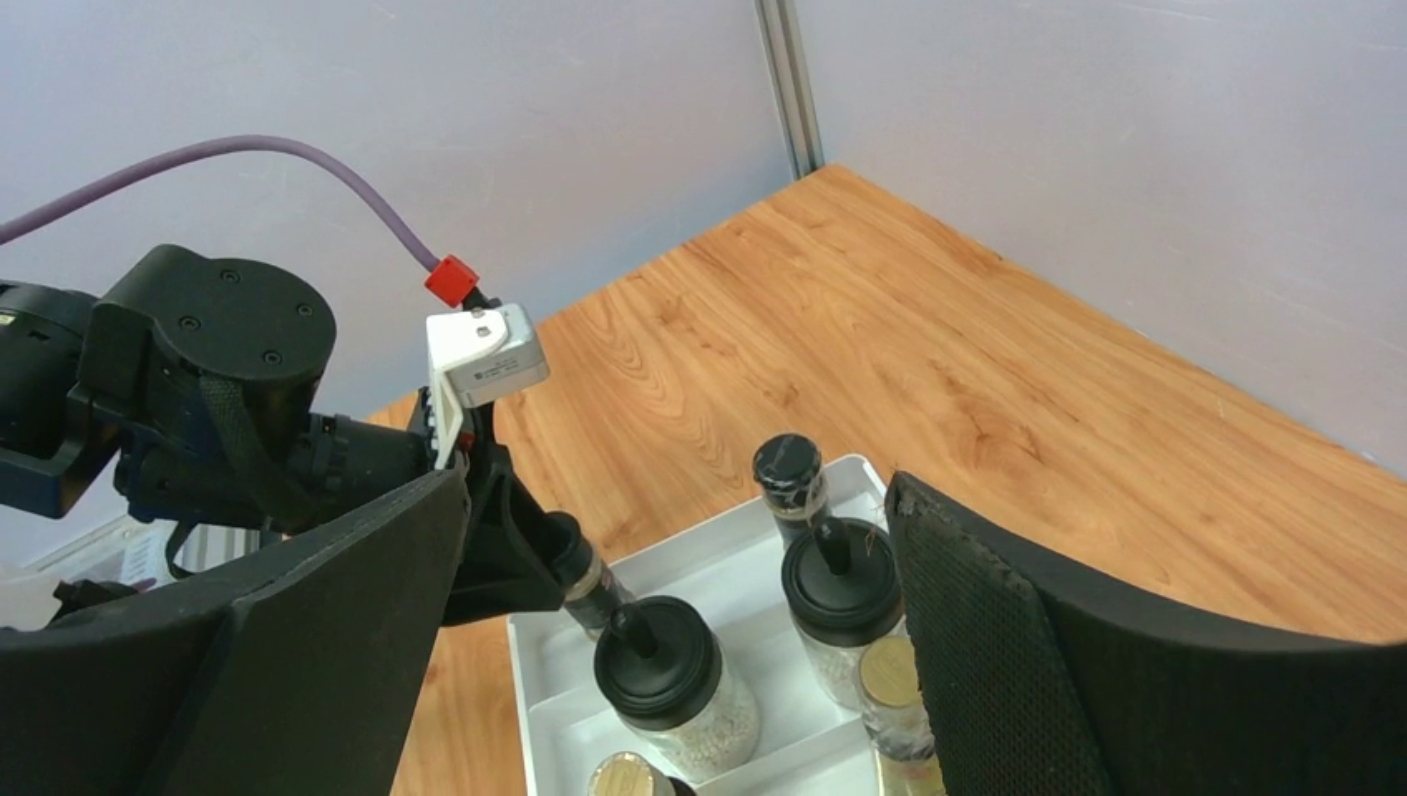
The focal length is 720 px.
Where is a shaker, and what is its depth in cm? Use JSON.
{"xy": [671, 687], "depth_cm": 34.3}
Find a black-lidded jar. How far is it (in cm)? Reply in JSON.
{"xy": [788, 473], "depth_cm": 41.5}
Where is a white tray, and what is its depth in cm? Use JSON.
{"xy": [715, 564], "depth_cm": 51.1}
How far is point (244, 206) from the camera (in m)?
0.654
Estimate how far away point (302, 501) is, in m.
0.300
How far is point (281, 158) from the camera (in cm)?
64.5
